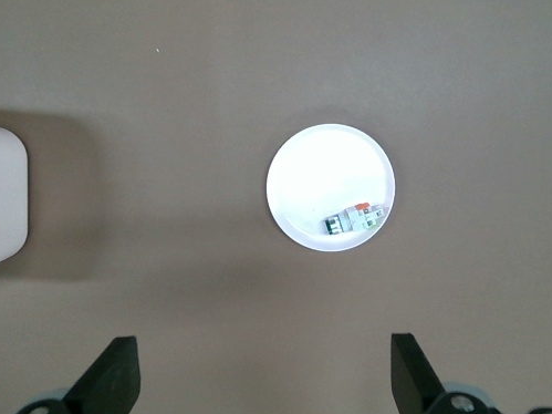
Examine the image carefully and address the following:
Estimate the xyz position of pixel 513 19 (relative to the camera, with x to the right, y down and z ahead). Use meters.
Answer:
(0.338, -0.266, 0.578)

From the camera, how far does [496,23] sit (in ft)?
1.905

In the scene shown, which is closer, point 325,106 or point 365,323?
point 325,106

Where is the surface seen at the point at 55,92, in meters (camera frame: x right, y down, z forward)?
(-0.326, -0.170, 0.636)

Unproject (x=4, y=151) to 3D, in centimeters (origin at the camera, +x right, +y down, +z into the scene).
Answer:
(-36.2, -7.5, 58.0)

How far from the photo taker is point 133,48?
619mm

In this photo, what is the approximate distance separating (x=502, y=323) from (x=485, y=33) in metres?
0.432

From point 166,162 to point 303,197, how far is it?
0.210 meters

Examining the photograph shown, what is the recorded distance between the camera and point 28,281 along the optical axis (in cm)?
68.2

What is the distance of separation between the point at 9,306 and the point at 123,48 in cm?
43.8

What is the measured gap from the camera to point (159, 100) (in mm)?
628

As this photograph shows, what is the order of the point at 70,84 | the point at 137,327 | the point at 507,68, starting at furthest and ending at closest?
the point at 137,327 > the point at 70,84 > the point at 507,68

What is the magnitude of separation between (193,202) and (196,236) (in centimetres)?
5.2

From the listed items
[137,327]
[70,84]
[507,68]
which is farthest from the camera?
[137,327]

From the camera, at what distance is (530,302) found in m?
0.636

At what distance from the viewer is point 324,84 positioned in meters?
0.609

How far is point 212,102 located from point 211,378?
0.425 m

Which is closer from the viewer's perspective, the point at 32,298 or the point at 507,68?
the point at 507,68

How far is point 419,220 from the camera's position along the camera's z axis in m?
0.629

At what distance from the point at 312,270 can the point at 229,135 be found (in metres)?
0.237

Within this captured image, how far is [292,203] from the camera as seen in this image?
0.631m

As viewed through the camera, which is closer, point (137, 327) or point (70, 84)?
point (70, 84)

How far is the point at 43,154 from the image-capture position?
0.651 meters
